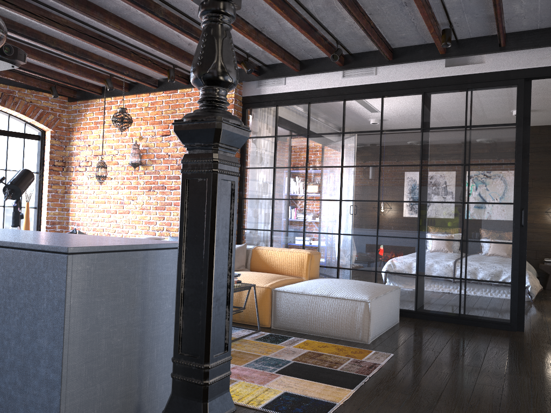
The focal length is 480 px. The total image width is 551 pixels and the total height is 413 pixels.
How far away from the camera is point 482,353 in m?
3.62

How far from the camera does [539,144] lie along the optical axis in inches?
319

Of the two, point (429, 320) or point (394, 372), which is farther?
point (429, 320)

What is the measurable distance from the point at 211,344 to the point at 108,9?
3649 millimetres

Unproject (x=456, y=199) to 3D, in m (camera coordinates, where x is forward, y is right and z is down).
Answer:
(4.72, 1.79, -0.10)

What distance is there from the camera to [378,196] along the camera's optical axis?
200 inches

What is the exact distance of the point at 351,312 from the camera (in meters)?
3.80

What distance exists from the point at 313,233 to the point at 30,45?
373cm

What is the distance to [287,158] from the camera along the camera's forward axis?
5.62m

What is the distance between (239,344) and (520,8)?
11.4ft

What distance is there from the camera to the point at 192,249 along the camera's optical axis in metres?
1.58

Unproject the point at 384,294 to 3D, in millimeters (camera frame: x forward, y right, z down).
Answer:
(4138, 945, 741)

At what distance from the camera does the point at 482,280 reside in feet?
15.0

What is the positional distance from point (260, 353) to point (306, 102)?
125 inches

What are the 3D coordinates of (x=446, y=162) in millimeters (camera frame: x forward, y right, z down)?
(4779, 1711, -470)

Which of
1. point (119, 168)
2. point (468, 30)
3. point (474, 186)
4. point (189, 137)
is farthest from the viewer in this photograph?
point (119, 168)

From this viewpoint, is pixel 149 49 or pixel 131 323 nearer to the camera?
pixel 131 323

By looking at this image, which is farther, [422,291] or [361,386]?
[422,291]

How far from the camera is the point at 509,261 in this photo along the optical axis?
4.48 meters

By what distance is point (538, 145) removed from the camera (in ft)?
26.6

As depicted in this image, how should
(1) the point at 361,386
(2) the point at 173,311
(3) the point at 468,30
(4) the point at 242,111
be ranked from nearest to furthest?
1. (2) the point at 173,311
2. (1) the point at 361,386
3. (3) the point at 468,30
4. (4) the point at 242,111

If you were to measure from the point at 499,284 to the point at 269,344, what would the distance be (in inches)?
93.4

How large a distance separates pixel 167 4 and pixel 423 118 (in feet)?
8.86
